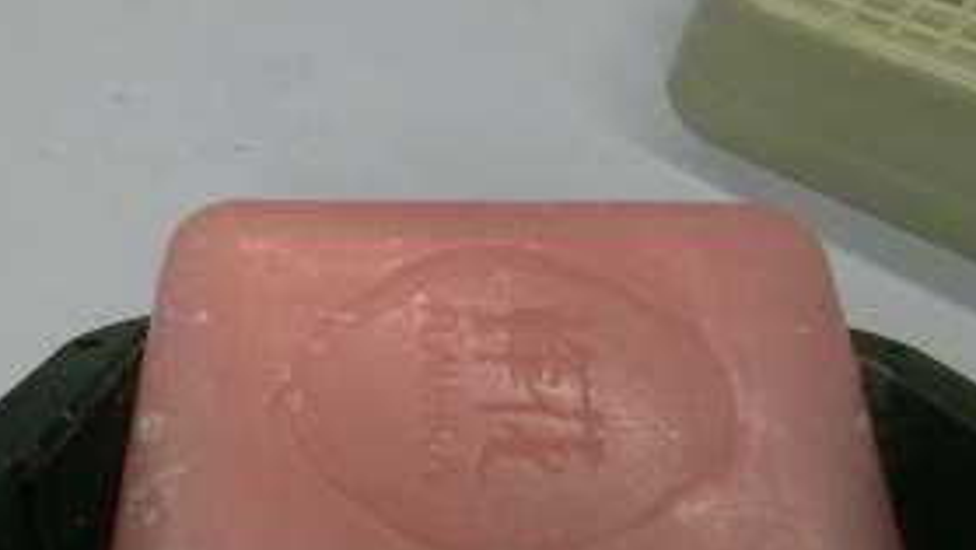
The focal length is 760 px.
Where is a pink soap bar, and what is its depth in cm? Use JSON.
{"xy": [501, 474], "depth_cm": 6.9}
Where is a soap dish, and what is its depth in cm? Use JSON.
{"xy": [918, 61], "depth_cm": 12.8}
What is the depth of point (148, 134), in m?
0.177
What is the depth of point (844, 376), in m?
0.076
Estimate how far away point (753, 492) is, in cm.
6.9
